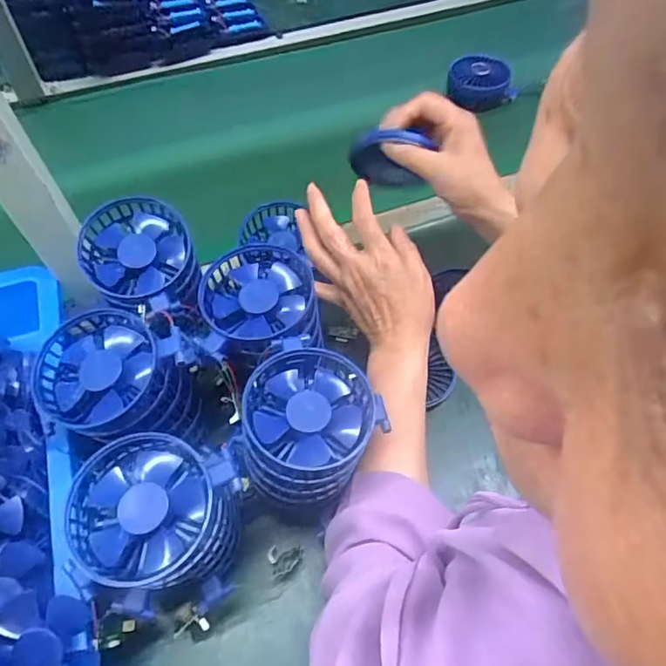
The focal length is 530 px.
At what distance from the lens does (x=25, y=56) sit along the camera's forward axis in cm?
73.1

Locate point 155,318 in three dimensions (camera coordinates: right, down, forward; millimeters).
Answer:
(-139, -11, 416)

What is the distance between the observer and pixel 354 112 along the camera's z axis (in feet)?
2.496

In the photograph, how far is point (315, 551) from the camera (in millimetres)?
457

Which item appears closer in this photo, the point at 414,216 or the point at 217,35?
the point at 414,216

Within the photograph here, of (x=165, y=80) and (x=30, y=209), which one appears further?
(x=165, y=80)

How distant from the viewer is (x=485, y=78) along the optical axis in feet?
2.440

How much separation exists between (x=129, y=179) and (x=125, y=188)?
0.015 metres

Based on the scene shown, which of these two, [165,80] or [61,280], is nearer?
[61,280]

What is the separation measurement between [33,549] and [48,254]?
244mm

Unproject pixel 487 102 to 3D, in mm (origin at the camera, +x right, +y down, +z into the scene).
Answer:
(218, -325, 746)

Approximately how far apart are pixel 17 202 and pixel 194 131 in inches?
14.14

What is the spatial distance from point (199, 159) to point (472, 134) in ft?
1.310

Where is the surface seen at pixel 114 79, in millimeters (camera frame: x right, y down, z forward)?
(-327, -379, 792)

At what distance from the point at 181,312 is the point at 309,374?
122mm

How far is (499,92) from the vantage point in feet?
2.459

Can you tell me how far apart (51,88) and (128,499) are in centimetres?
69.3

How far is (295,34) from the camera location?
858 mm

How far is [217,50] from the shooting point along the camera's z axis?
826mm

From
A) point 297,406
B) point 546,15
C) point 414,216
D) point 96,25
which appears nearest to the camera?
point 297,406

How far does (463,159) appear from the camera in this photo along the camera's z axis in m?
0.461

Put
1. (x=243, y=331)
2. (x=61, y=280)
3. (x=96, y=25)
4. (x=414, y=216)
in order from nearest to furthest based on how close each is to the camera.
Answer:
(x=243, y=331)
(x=61, y=280)
(x=414, y=216)
(x=96, y=25)

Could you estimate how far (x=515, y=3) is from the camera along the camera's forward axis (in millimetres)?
950
